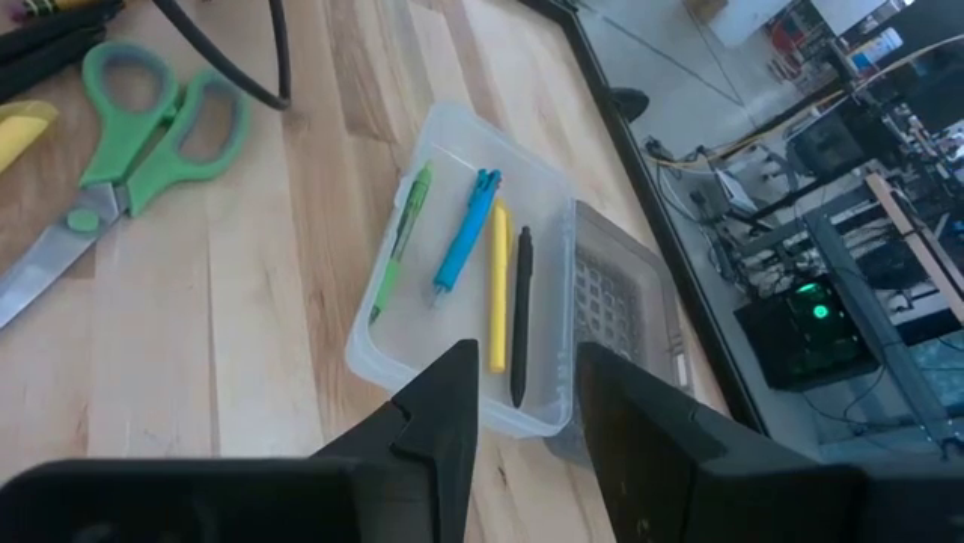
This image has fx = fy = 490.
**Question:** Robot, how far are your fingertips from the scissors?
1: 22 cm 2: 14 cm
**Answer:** 1

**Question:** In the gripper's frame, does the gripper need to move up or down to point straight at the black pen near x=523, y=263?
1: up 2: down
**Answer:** 2

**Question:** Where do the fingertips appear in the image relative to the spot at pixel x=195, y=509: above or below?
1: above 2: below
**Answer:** 1

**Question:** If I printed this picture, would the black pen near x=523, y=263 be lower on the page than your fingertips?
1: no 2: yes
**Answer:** 1

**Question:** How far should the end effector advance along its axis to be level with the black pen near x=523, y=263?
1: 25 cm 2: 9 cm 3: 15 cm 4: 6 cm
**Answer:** 1

